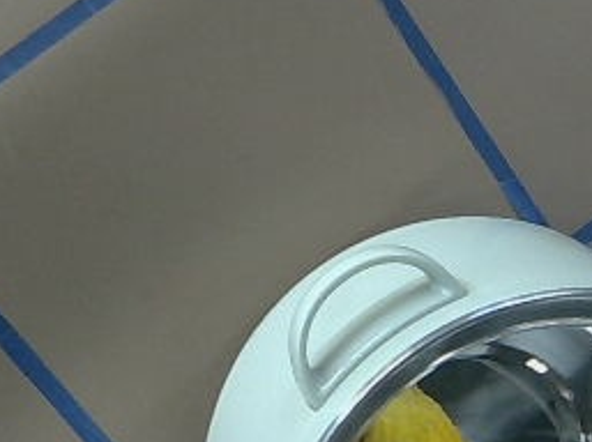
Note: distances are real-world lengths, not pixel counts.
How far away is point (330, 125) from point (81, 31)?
12.6 cm

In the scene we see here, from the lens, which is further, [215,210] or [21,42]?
[215,210]

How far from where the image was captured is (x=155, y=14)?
1.563ft

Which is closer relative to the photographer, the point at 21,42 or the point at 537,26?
the point at 21,42

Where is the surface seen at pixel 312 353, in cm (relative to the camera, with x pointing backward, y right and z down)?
(-41.6, 0.6, 5.1)

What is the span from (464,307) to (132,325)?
0.173 m

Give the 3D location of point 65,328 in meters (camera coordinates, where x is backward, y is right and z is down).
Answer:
(-0.497, -0.107, 0.050)

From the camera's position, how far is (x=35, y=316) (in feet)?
1.615

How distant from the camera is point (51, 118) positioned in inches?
18.69

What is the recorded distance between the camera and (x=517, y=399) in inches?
20.60

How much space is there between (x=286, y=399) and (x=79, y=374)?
0.124 metres

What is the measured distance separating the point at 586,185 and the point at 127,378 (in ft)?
0.816

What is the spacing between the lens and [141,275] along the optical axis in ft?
1.644

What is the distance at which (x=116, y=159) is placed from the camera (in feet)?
1.596

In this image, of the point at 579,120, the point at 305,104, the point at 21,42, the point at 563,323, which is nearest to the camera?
the point at 563,323

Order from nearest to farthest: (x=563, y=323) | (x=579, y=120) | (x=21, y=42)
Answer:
(x=563, y=323), (x=21, y=42), (x=579, y=120)

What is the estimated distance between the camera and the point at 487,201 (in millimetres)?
538

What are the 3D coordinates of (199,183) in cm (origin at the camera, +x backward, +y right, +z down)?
(-49.9, -4.5, -1.8)

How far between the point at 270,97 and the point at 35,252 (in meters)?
0.130

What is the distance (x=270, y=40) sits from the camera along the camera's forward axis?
0.492 meters

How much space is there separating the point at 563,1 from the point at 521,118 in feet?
0.201

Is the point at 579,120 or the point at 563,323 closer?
the point at 563,323

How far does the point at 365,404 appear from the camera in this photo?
0.395 meters
